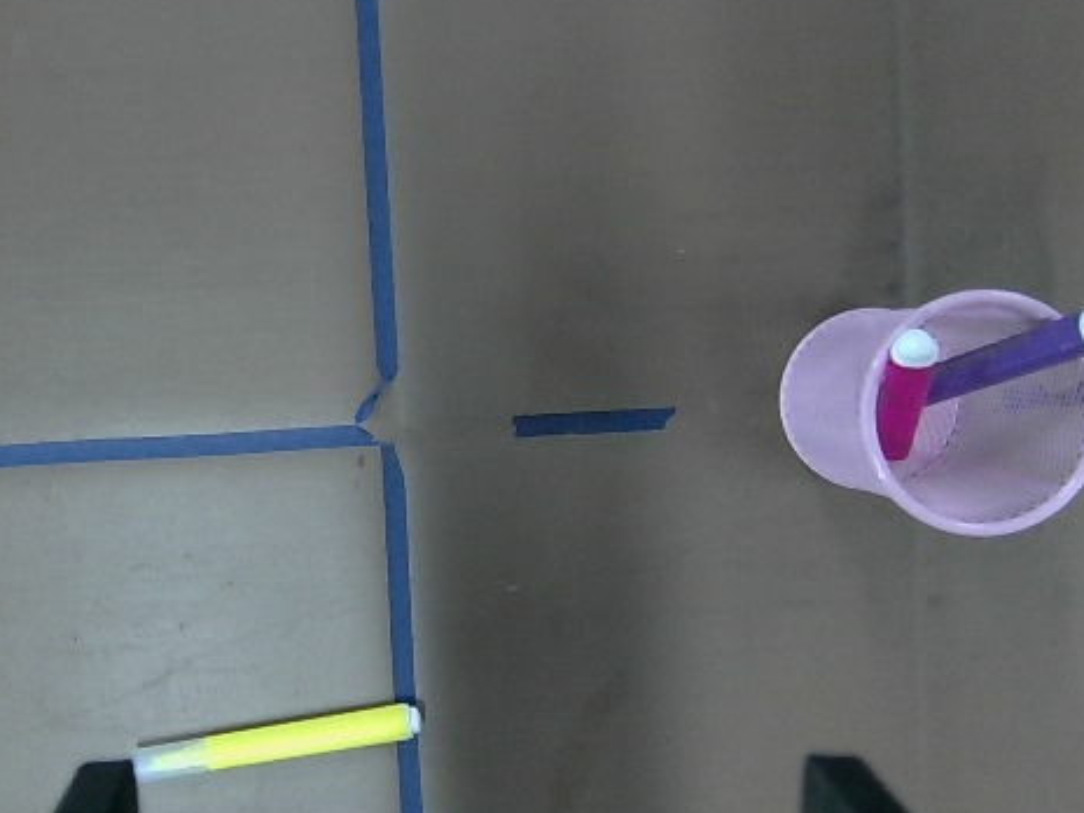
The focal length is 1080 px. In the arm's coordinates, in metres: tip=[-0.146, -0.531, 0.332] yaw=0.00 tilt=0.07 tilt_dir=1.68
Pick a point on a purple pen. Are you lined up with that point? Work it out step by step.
Purple pen: at (1078, 335)
Going straight down, the gripper lands at: (425, 479)
Gap right in the image ≈ 0.225 m
Gap up in the image ≈ 0.063 m
Image right, in the arm's axes = (cos(yaw), sin(yaw)) = (cos(0.00), sin(0.00)) = (1.000, 0.000)
Image up, in the arm's axes = (-sin(yaw), cos(yaw)) = (0.000, 1.000)
Move = gap right * image right + gap up * image up = 0.225 * (1.000, 0.000) + 0.063 * (0.000, 1.000) = (0.225, 0.063) m
Target = tip + move = (-0.146, -0.531) + (0.225, 0.063) = (0.079, -0.468) m
Distance to move = sqrt(0.225^2 + 0.063^2) = 0.234 m
Lined up (within 0.02 m)? 0.234 >= 0.02, so no
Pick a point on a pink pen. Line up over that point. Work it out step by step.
Pink pen: at (912, 353)
Going straight down, the gripper lands at: (425, 479)
Gap right in the image ≈ 0.170 m
Gap up in the image ≈ 0.057 m
Image right, in the arm's axes = (cos(yaw), sin(yaw)) = (cos(0.00), sin(0.00)) = (1.000, 0.000)
Image up, in the arm's axes = (-sin(yaw), cos(yaw)) = (0.000, 1.000)
Move = gap right * image right + gap up * image up = 0.170 * (1.000, 0.000) + 0.057 * (0.000, 1.000) = (0.170, 0.057) m
Target = tip + move = (-0.146, -0.531) + (0.170, 0.057) = (0.024, -0.474) m
Distance to move = sqrt(0.170^2 + 0.057^2) = 0.179 m
Lined up to begin with (within 0.02 m)? 0.179 >= 0.02, so no
